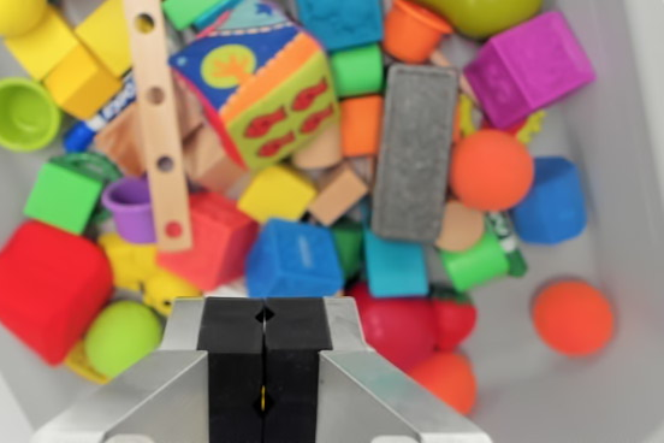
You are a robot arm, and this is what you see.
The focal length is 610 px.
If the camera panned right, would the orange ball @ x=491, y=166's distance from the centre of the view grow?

no

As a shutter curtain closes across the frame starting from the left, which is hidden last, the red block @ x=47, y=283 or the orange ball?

the orange ball

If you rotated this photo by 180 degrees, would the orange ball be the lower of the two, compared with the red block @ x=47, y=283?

yes

